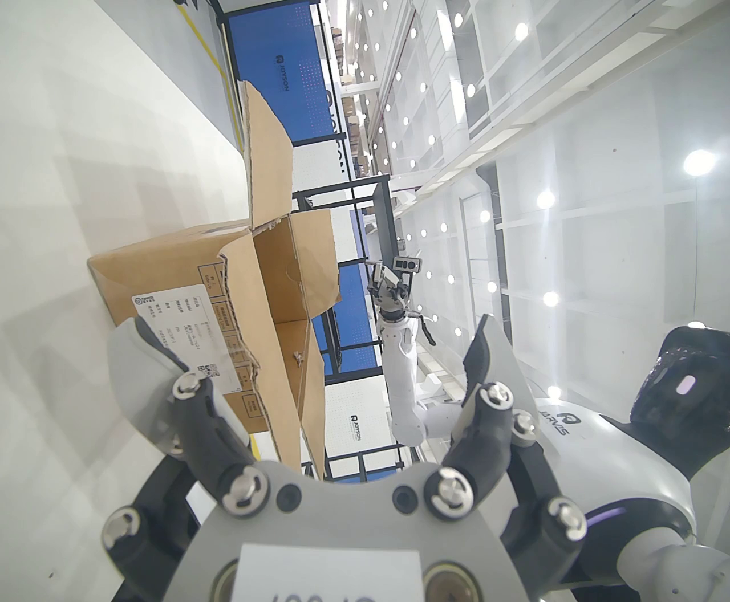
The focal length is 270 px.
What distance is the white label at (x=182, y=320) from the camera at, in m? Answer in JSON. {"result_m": 0.259}
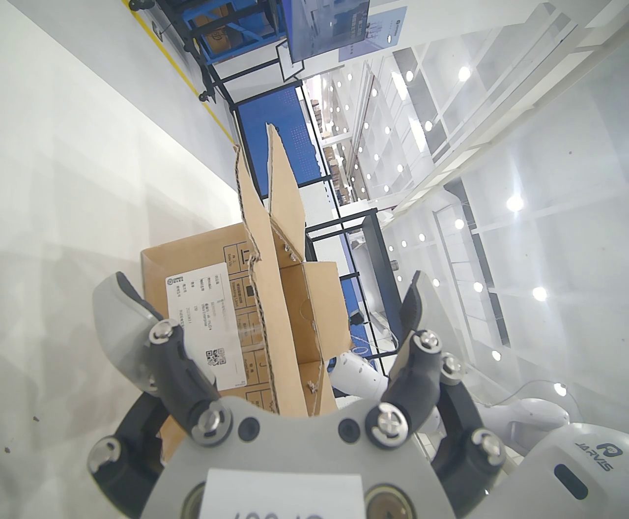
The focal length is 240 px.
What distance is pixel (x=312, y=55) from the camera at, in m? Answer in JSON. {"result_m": 2.447}
